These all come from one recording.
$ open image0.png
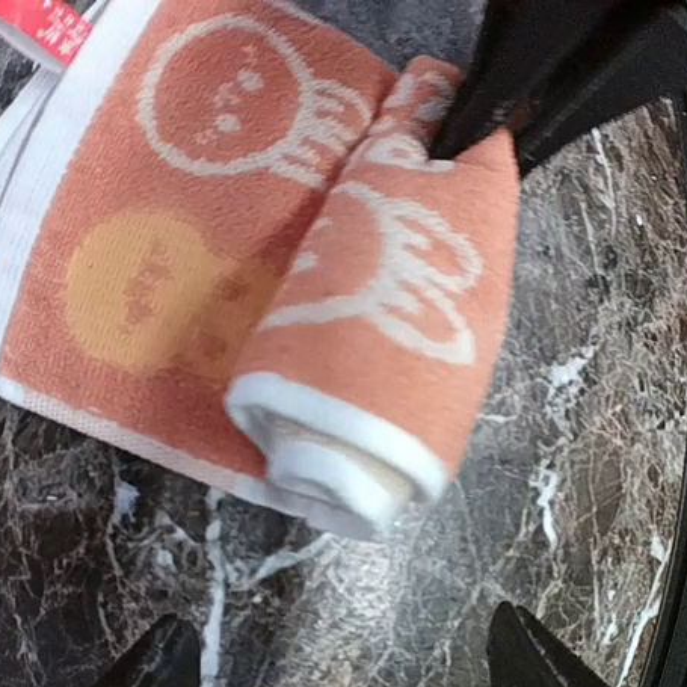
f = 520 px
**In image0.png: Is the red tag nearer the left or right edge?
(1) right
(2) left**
(2)

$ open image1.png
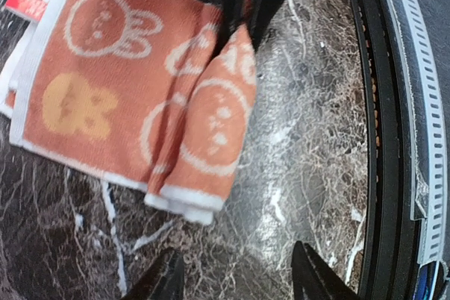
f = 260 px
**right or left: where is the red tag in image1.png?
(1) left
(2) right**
(1)

